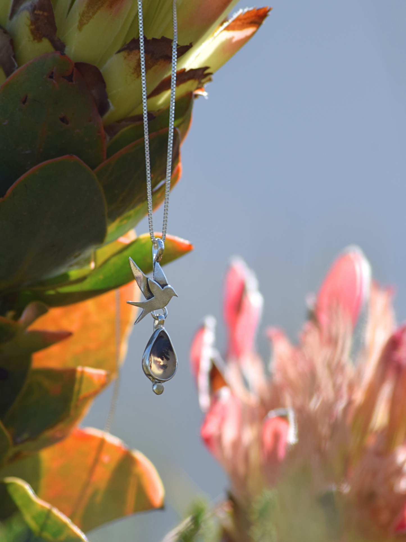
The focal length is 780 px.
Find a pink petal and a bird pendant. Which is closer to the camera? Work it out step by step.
Pink petal: pixel (241, 309), depth ≈ 29.6 cm
Bird pendant: pixel (151, 289), depth ≈ 22.4 cm
Compare the depths: 22.4 < 29.6
Answer: bird pendant
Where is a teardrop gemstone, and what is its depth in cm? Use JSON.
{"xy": [162, 357], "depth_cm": 22.3}
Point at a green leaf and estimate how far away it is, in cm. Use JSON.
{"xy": [107, 272], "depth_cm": 22.0}
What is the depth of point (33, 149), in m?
0.19
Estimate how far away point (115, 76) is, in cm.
18.8
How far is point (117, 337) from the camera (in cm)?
24.4
